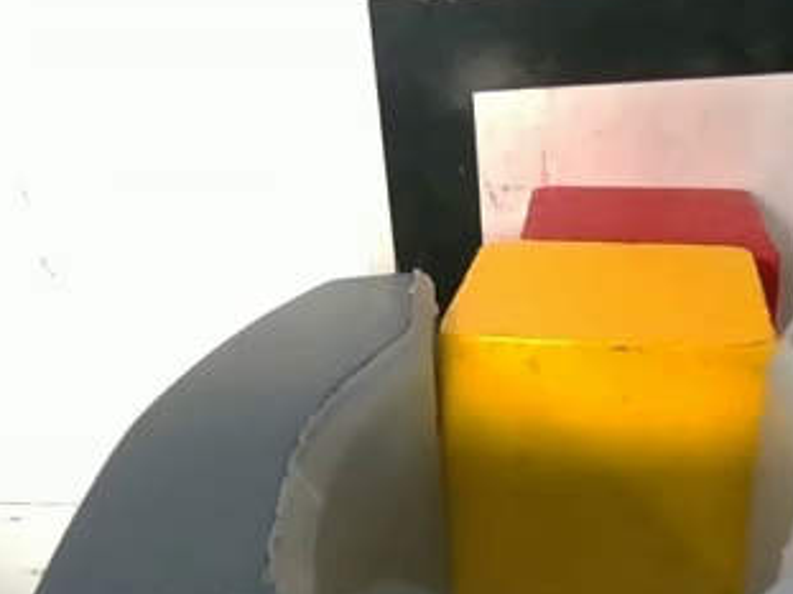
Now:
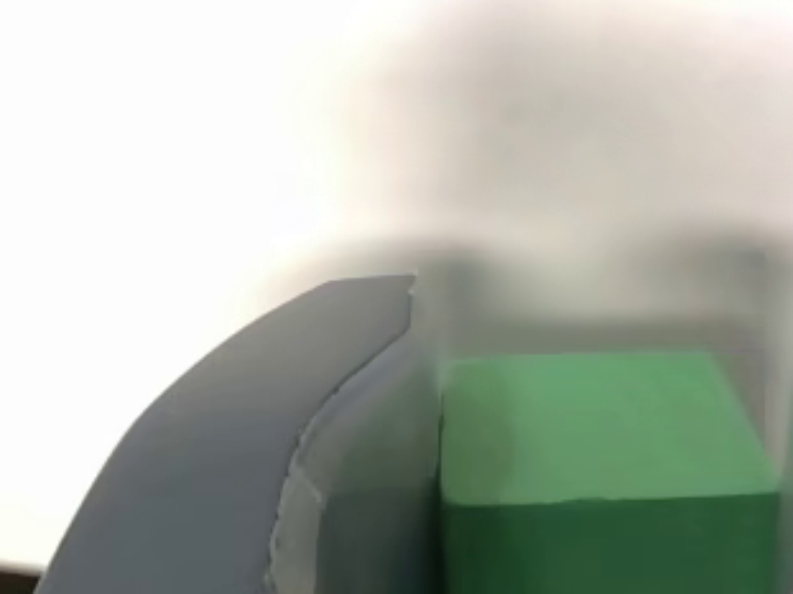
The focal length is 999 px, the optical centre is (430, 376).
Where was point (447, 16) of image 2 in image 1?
out of view
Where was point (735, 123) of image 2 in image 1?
out of view
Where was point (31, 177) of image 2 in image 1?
out of view
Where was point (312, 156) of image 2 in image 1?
out of view
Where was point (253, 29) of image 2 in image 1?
out of view
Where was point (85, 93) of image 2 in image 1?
out of view
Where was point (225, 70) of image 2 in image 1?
out of view
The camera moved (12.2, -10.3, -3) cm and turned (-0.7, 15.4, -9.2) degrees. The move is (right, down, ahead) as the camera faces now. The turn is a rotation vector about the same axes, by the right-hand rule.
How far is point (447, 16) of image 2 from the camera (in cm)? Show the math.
Match in image 1: out of view, so can't triangulate
Estimated depth ≈ 16.4 cm
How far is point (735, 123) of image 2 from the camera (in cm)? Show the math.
Match in image 1: out of view, so can't triangulate
Estimated depth ≈ 17.2 cm
